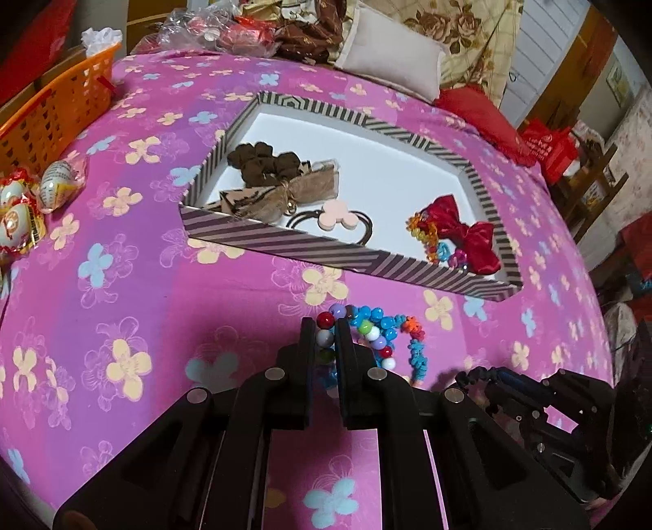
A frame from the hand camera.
(1) distance from camera to the spot at column 359, row 136 (centimetres)?
Solution: Roughly 31.3 centimeters.
(2) Find the striped box and give the pixel.
Solution: column 285, row 240
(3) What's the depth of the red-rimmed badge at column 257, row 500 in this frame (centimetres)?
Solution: I don't see any red-rimmed badge in this image.
(4) Point to a red bow, then give the depth in centimetres.
Solution: column 465, row 232, 24.0 centimeters
